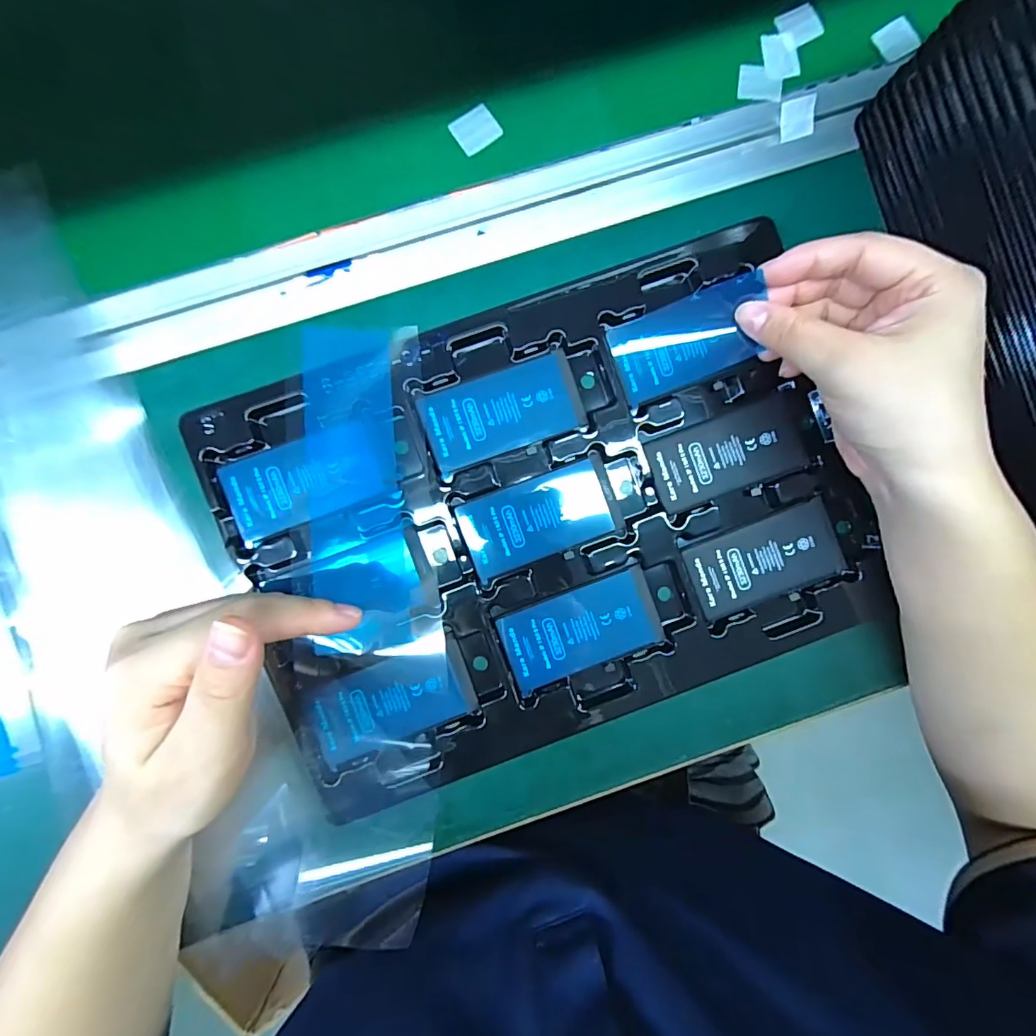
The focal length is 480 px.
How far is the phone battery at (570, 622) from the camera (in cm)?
26.3
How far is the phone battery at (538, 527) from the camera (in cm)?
26.1
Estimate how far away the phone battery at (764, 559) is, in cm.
26.7
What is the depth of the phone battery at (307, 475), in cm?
25.3
